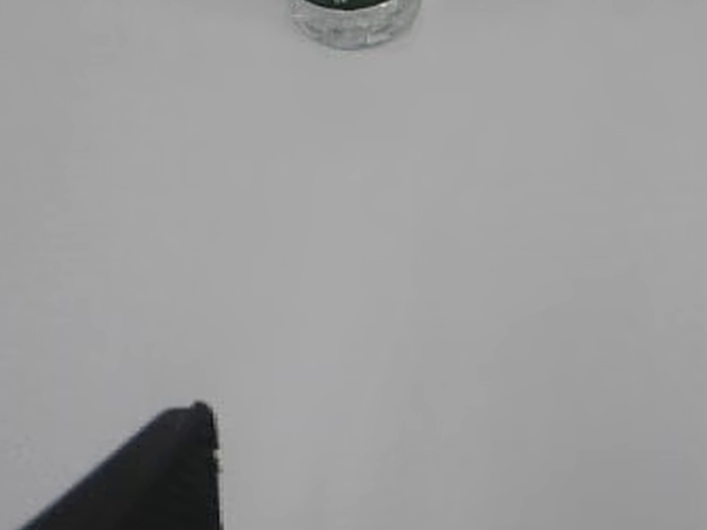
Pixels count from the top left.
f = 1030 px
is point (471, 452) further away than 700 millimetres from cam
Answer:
No
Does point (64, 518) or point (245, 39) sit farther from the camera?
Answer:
point (245, 39)
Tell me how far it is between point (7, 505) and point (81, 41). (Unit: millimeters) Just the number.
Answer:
221
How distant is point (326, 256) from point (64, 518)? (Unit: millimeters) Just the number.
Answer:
321
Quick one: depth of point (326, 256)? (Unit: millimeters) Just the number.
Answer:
415
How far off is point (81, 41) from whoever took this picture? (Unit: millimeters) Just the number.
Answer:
492
